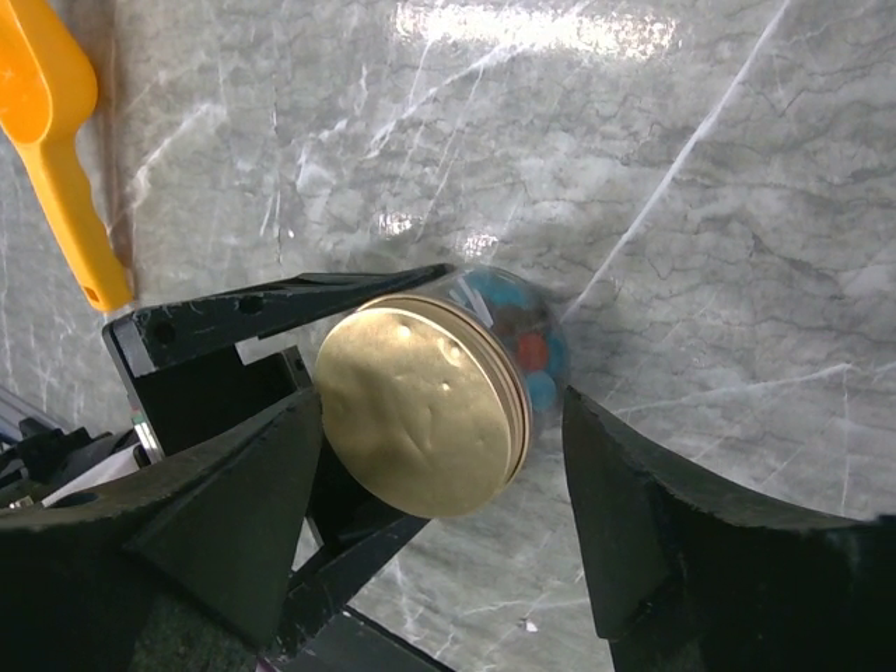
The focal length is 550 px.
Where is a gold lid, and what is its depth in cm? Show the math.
Location: (424, 402)
Edges: (359, 310), (486, 501)
Size in pixels = sqrt((486 - 359)^2 + (501 - 310)^2) = 229 px
Real size ≈ 7.8 cm
Depth = focal length * real size / size in pixels = 550 * 7.8 / 229 = 18.7 cm
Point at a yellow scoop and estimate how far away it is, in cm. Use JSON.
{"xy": [48, 80], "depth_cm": 28.0}
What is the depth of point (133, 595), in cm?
6.5
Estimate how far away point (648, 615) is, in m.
0.078
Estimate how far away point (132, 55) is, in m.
0.297
